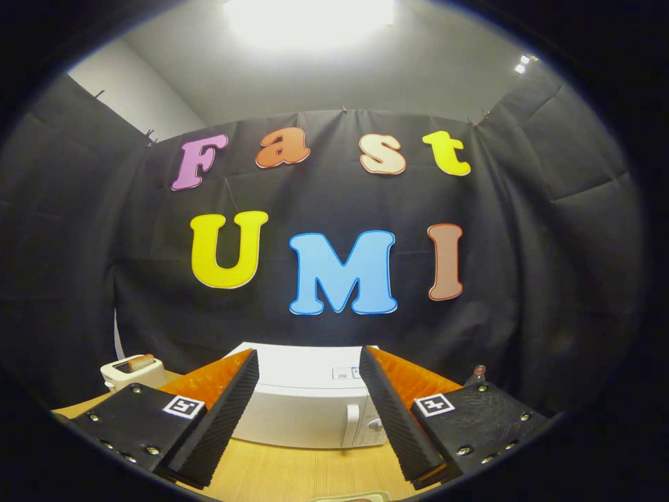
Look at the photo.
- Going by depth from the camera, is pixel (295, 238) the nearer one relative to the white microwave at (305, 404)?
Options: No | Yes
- No
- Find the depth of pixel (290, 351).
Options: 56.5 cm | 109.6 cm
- 56.5 cm
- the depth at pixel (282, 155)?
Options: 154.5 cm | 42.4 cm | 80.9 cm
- 80.9 cm
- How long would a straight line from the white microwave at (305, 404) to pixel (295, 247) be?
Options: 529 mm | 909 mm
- 529 mm
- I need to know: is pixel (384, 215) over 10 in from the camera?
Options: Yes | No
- Yes
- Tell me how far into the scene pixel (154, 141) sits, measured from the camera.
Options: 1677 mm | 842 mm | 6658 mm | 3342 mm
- 842 mm
